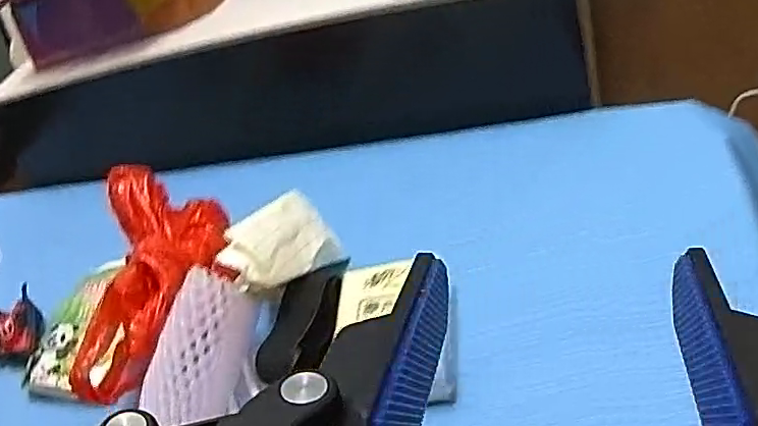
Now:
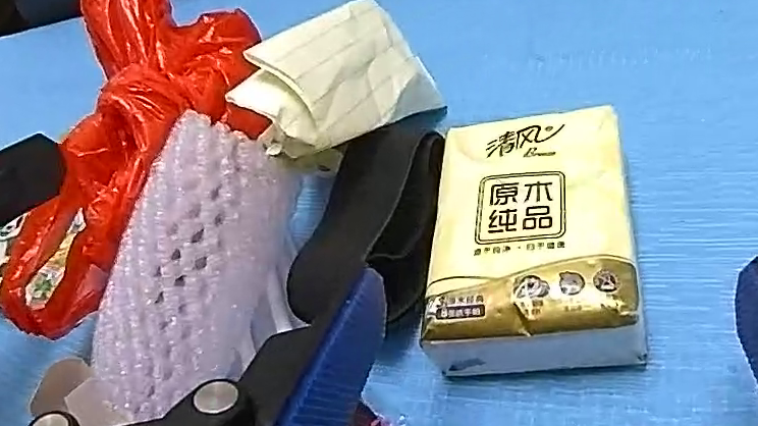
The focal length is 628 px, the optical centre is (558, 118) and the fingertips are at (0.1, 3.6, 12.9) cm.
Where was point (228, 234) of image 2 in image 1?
[220, 336]
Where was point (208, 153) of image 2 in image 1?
[208, 289]
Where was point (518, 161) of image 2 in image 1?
[380, 289]
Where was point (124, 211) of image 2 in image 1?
[156, 326]
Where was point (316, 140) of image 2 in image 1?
[267, 281]
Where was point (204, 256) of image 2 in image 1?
[206, 348]
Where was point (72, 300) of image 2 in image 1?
[118, 380]
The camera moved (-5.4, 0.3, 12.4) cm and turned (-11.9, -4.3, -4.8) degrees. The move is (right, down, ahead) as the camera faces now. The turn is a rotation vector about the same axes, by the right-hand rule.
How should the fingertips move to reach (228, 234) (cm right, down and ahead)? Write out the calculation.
In image 1: (220, 336)
Lens distortion: too large to triangulate
Depth by eye ≈ 14.1 cm
Right of the camera ≈ -8.3 cm
Down from the camera ≈ 2.9 cm
From the fingertips = (right, down, depth) - fingertips = (-8.3, 2.9, 14.1) - (0.1, 3.6, 12.9) = (-8.4, -0.7, 1.2) cm
If I closed now, would that point be between the fingertips? no
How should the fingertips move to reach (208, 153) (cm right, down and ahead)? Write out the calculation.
In image 1: (208, 289)
Lens distortion: too large to triangulate
Depth by eye ≈ 14.1 cm
Right of the camera ≈ -8.9 cm
Down from the camera ≈ 0.9 cm
From the fingertips = (right, down, depth) - fingertips = (-8.9, 0.9, 14.1) - (0.1, 3.6, 12.9) = (-9.0, -2.7, 1.2) cm
If I closed now, would that point be between the fingertips? no
